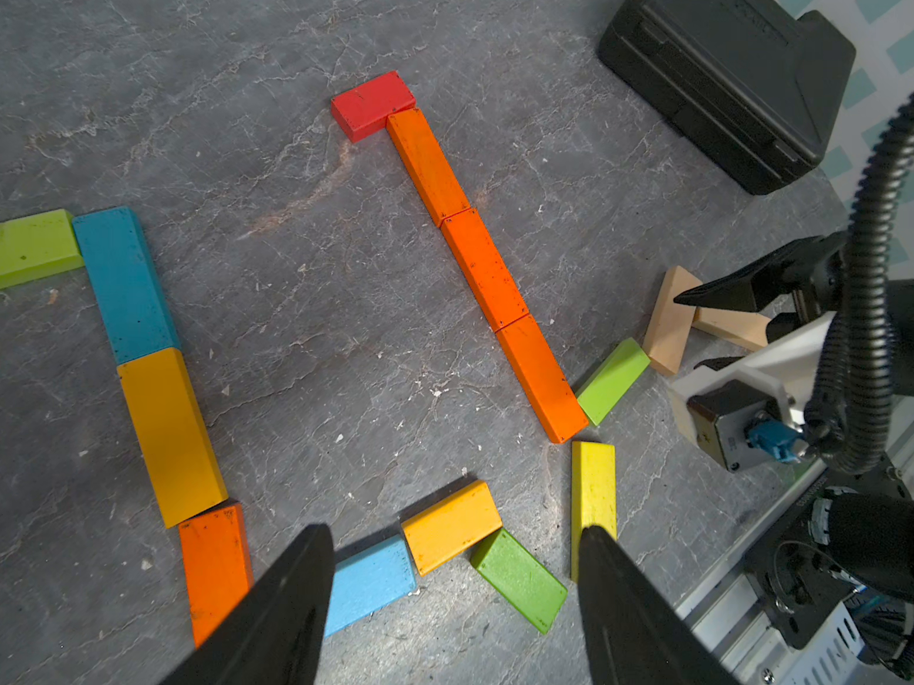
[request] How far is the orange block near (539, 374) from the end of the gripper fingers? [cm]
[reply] approximately 20.6 centimeters
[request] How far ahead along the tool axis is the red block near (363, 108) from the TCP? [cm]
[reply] approximately 27.9 centimeters
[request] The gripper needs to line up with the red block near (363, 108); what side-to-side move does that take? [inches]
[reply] 2.7 inches left
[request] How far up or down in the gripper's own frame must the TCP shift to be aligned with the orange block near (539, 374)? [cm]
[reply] 7.2 centimeters down
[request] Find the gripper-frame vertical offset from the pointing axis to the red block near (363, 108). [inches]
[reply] 3.6 inches up
